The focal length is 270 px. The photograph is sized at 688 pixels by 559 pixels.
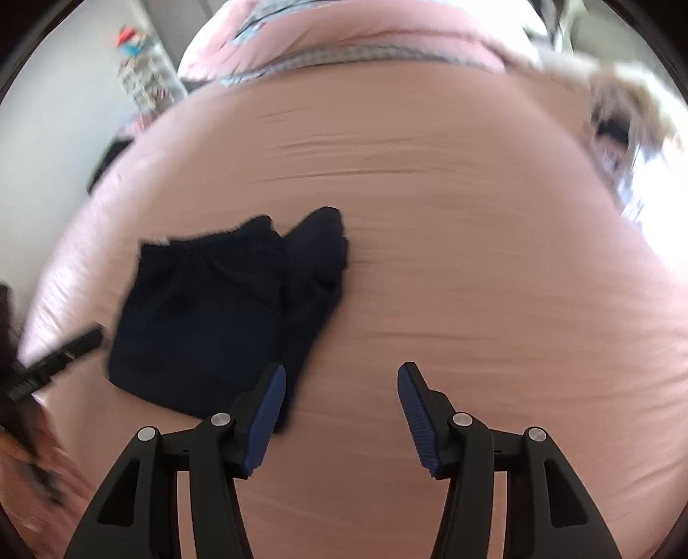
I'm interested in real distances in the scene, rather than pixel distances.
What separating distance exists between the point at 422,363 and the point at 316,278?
0.298ft

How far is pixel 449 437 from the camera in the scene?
0.071 metres

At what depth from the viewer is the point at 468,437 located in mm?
67

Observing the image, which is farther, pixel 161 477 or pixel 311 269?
pixel 311 269

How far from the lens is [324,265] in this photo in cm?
18.8

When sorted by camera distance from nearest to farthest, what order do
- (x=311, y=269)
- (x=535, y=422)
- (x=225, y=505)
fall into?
1. (x=225, y=505)
2. (x=535, y=422)
3. (x=311, y=269)

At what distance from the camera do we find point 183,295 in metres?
0.204

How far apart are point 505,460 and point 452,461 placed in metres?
0.021

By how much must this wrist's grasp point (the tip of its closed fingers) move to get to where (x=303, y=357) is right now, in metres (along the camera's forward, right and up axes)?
(0.038, -0.027, -0.002)

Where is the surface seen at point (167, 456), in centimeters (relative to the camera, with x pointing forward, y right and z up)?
(6.0, -5.7, -5.1)

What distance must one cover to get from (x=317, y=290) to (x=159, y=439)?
5.32 inches

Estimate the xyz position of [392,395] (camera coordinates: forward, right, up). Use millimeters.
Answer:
(147, 28, -57)

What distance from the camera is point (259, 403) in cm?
8.6

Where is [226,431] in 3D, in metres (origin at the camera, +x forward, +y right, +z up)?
(0.070, -0.037, -0.042)

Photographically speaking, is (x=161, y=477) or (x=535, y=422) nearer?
(x=161, y=477)

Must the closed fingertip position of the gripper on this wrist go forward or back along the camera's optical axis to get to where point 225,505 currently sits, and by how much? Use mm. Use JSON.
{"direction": "back", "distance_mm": 86}

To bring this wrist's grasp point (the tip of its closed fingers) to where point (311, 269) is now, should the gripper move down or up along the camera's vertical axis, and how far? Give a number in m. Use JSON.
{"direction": "up", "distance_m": 0.057}

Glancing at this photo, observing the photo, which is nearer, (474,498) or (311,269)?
(474,498)

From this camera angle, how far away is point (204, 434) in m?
0.067

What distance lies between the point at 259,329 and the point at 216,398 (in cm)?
5.9

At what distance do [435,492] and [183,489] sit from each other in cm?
17.8

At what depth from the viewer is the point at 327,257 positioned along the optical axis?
0.190 m

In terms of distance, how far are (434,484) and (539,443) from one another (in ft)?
0.273

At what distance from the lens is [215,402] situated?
0.160 m

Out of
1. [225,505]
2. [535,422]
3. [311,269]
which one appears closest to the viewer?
[225,505]

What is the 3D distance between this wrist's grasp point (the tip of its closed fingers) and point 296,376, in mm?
48

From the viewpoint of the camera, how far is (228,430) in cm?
7.1
